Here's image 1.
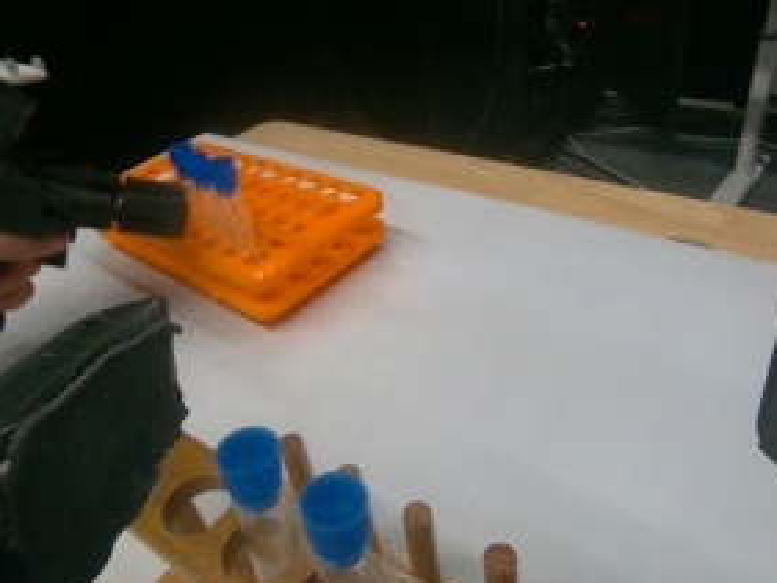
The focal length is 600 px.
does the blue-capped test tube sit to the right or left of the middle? left
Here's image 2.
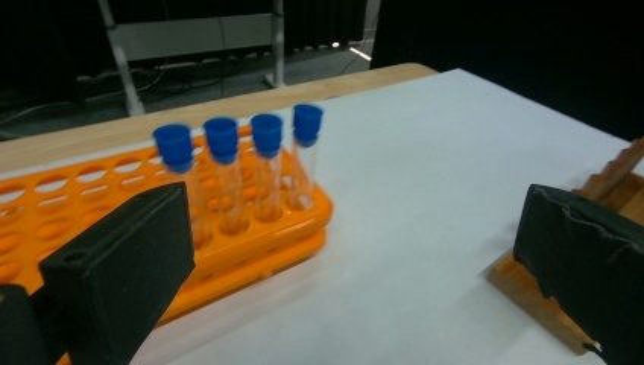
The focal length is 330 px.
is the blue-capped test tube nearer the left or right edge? left
